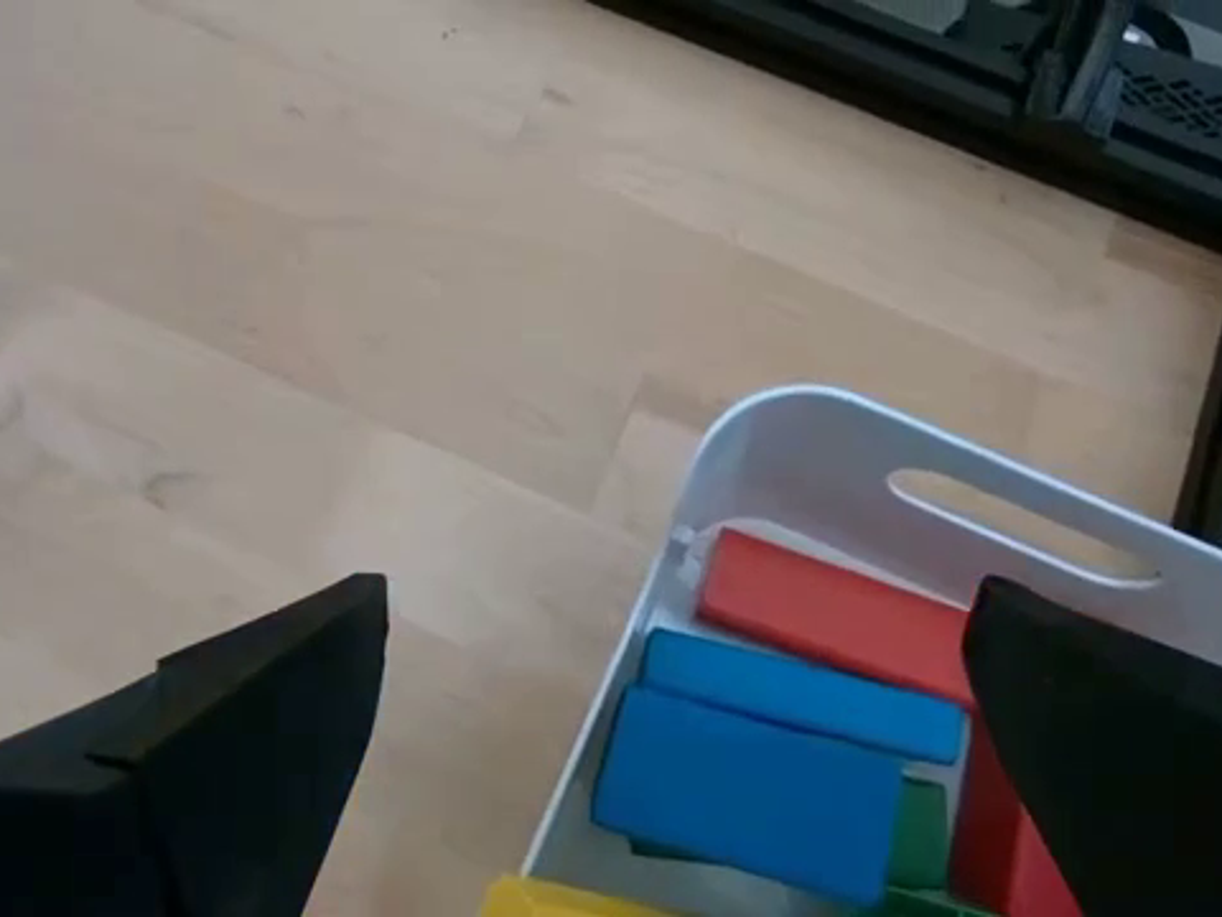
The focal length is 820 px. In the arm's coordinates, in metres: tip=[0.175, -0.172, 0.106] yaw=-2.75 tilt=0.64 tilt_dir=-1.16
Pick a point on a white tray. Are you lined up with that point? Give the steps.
White tray: at (803, 454)
Spot straight below the gripper: (657, 643)
Error right in the picture ≈ 0.031 m
Error up in the picture ≈ 0.039 m
Picture right, in the arm's axes = (cos(yaw), sin(yaw)) = (cos(-2.75), sin(-2.75)) = (-0.924, -0.382)
Picture up, in the arm's axes = (-sin(yaw), cos(yaw)) = (0.382, -0.924)
Move = error right × picture right + error up × picture up = 0.031 × (-0.924, -0.382) + 0.039 × (0.382, -0.924) = (-0.014, -0.048) m
New position = tip + move = (0.175, -0.172) + (-0.014, -0.048) = (0.161, -0.220) m
Distance to move = √((-0.014)² + (-0.048)²) = 0.050 m
Lined up (within 0.02 m)? 0.050 ≥ 0.02, so no
